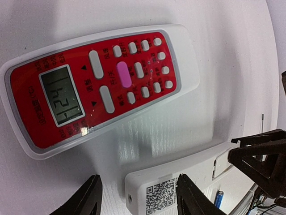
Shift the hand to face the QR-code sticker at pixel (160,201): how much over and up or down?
0.016 m right and 0.017 m down
